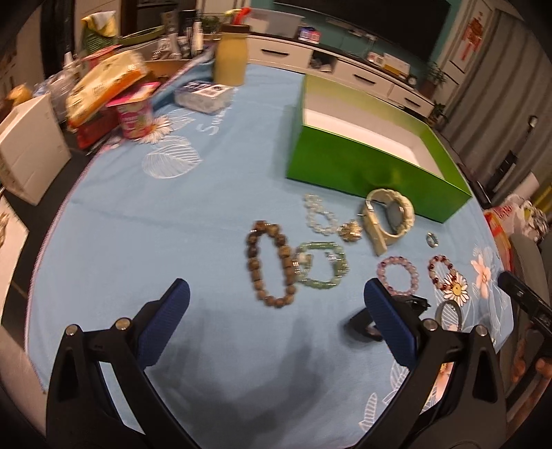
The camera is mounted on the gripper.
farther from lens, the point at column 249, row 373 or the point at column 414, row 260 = point at column 414, row 260
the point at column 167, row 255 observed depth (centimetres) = 17
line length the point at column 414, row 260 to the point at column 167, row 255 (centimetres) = 27
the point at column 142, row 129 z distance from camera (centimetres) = 23
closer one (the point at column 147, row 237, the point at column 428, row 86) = point at column 147, row 237
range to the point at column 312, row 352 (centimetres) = 15
